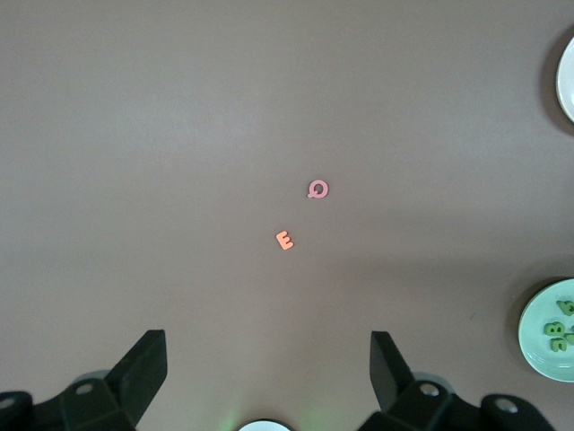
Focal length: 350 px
### How far is the spot at pixel (308,295) from me, looking through this camera?
About 0.662m.

### Compute the depth of the spot at pixel (65,213) in camera coordinates.
About 0.662m.

### how far behind the spot at pixel (524,408), depth-wise, is the spot at pixel (77,378)?
About 0.623m.

### Looking at this photo, what's the depth of the spot at pixel (300,260)?
About 0.652m.

